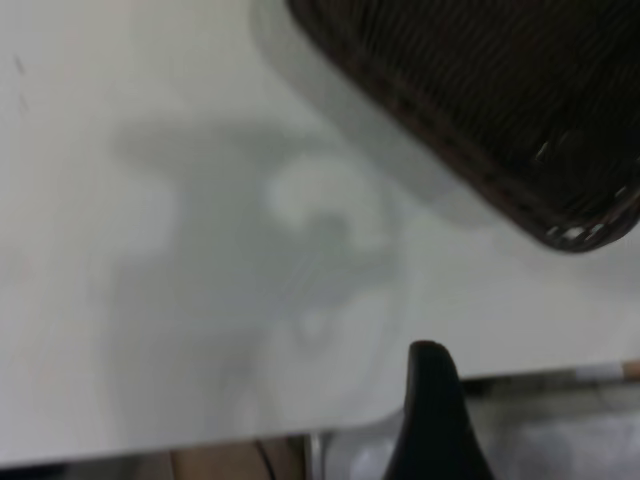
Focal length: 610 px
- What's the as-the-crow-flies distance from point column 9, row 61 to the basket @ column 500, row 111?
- Roughly 273 mm.
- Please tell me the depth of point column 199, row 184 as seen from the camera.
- Roughly 349 mm.
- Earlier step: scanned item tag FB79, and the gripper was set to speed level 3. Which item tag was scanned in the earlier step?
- Tag FB79
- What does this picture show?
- It shows a blurry view of a white surface with part of a dark, basket-like object on it and a black gripper finger at the bottom.
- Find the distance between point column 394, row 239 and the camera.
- Roughly 367 mm.
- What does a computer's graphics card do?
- It produces the images that are shown on the screen.
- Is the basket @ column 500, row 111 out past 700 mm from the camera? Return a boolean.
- False
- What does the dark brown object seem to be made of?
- It seems to be made of a woven material, such as wicker or a plastic imitation of it.
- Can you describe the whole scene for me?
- A blurry close view looks down on a pale, shiny surface with grey shadows or reflections across it. A dark brown object with a ribbed, woven-looking texture and a rounded corner sits at the upper right. A black finger, probably the gripper's, pokes in from the bottom, and some cluttered things are visible past the surface's edge.
